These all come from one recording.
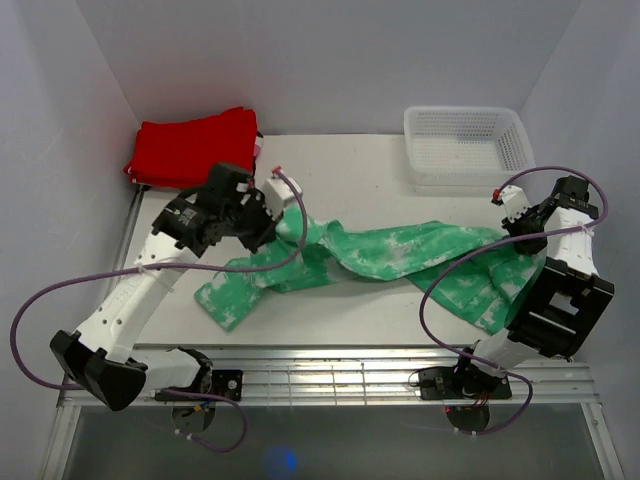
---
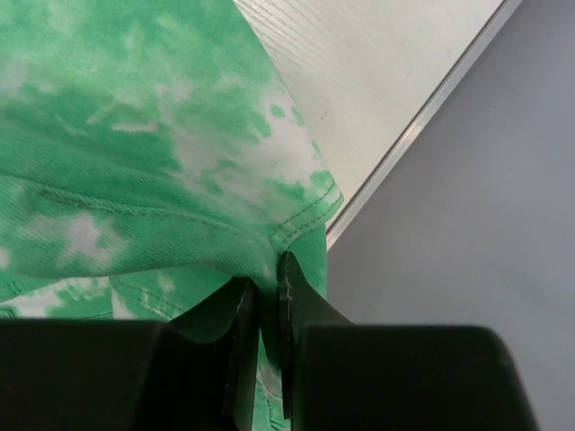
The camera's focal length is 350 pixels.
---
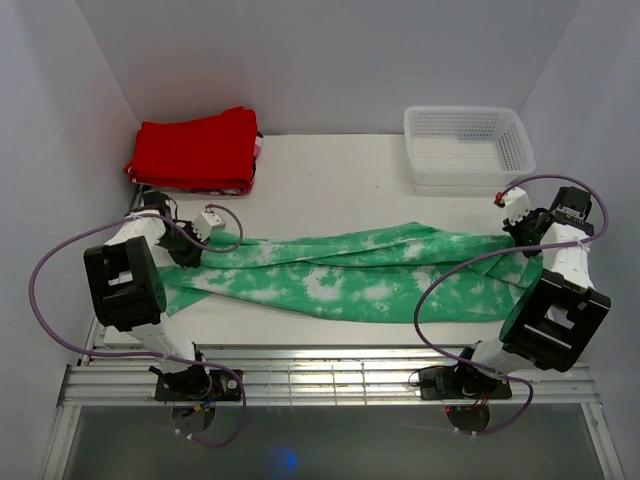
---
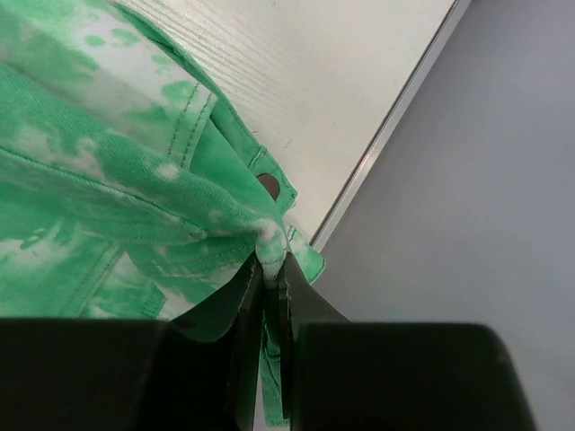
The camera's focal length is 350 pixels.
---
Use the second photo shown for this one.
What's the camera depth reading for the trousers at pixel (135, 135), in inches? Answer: The camera sees the trousers at pixel (135, 135) at a depth of 6.7 in.
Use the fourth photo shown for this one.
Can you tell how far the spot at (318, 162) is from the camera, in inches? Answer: From the lens, the spot at (318, 162) is about 9.6 in away.
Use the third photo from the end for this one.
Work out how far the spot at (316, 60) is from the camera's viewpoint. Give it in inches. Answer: In camera coordinates, the spot at (316, 60) has a depth of 8.0 in.
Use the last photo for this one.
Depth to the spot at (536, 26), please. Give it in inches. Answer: The range from the camera to the spot at (536, 26) is 8.9 in.
